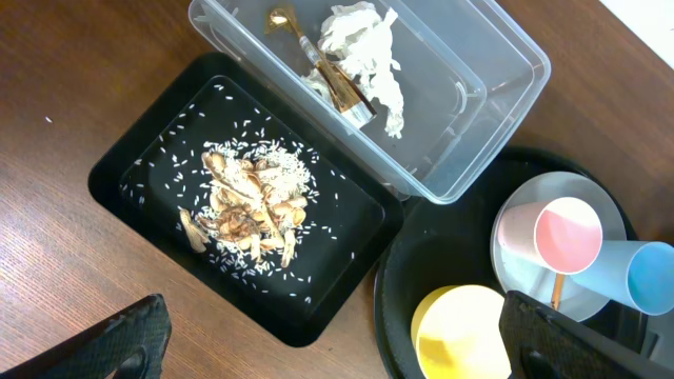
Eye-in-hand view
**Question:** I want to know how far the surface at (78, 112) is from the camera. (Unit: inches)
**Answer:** 13.7 inches, roughly.

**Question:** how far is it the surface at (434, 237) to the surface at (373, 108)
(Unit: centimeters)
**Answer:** Best guess: 16.9 centimeters.

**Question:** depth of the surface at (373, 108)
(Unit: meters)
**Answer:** The surface at (373, 108) sits about 0.359 meters away.

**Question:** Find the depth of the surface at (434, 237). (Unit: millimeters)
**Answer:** Estimated at 409 millimeters.

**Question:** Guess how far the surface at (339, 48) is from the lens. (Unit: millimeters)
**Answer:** About 367 millimeters.

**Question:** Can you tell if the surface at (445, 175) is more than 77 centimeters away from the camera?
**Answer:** No.

